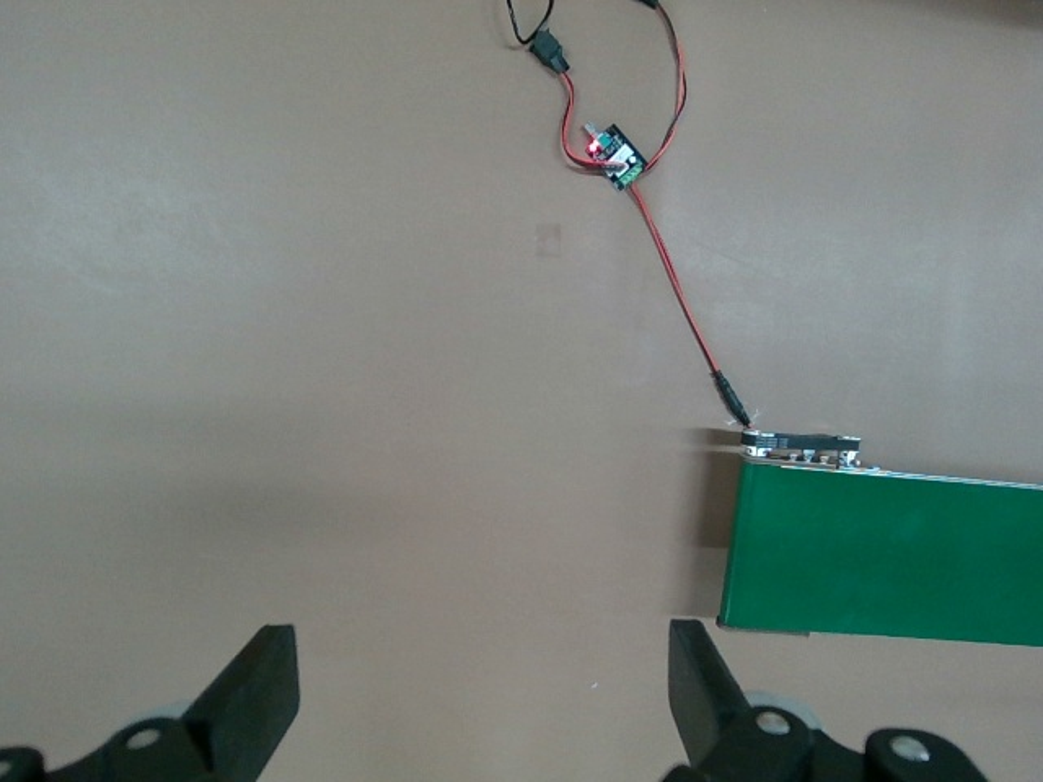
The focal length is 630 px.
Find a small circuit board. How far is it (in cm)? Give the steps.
Position in the image: (610, 147)
Opposite edges: (588, 125), (634, 178)
Apparent span = sqrt((634 - 588)^2 + (178 - 125)^2) = 70 px
Physical span ≈ 6.3 cm
Distance from the camera = focal length * physical span / apparent span = 630 * 6.3 / 70 = 56.7 cm
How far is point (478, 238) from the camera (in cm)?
57.6
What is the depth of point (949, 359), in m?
0.616
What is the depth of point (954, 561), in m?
0.563
